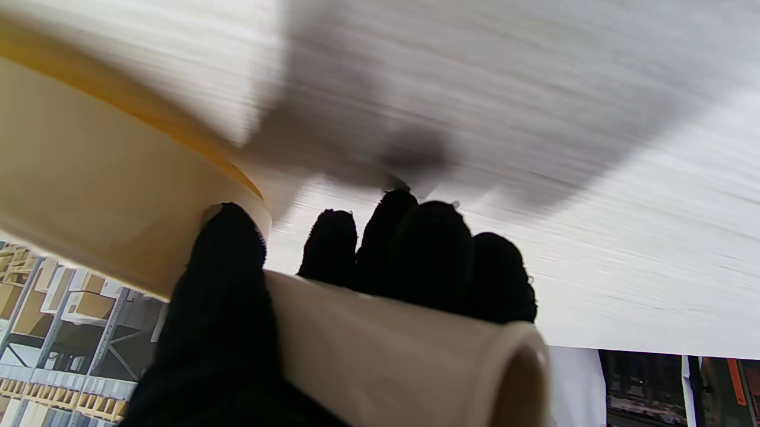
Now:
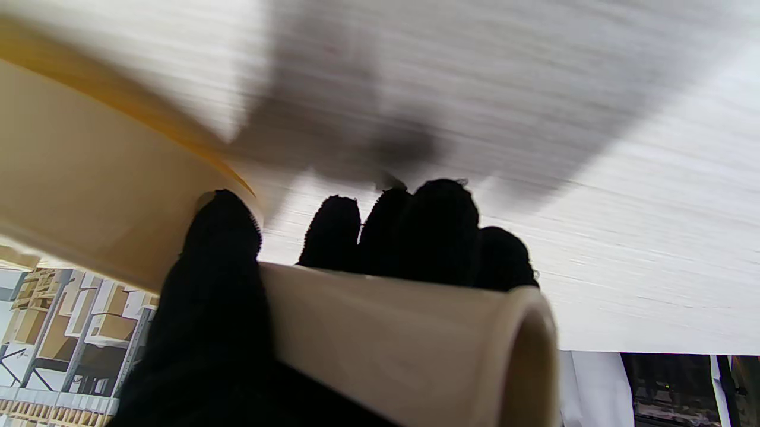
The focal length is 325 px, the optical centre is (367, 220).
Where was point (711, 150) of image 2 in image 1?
[676, 148]
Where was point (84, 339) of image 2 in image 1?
[61, 316]
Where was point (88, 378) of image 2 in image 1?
[64, 355]
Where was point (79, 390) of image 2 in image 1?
[55, 367]
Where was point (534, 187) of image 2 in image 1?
[498, 179]
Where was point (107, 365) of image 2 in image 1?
[83, 342]
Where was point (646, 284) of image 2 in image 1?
[615, 284]
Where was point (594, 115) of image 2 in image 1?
[555, 104]
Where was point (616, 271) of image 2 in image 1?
[585, 269]
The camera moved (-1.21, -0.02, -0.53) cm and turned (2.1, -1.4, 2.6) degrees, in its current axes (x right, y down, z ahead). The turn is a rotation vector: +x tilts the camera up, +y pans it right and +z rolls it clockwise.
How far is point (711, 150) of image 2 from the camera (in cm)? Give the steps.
In image 1: (676, 148)
Lens distortion: small
Without the rotation = (676, 148) rotated by (-2.1, 1.4, -2.6) degrees = (685, 145)
Disparity in x = 685 − 711 = -26 px
Pixels from centre = 685 − 367 = 318 px
Depth = (focal length × move right − pixels from centre × move ahead) / disparity = (325 × (-1.21) − 318 × (-0.53)) / (-26) = (-393.25 − (-168.54)) / (-26) = -224.71 / (-26) = 8.6 cm
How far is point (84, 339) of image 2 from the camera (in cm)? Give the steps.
In image 1: (61, 316)
Lens distortion: small
Without the rotation = (61, 316) rotated by (-2.1, 1.4, -2.6) degrees = (77, 340)
Disparity in x = 77 − 84 = -7 px, too small to triangulate
Estimated depth ≈ 66.8 cm
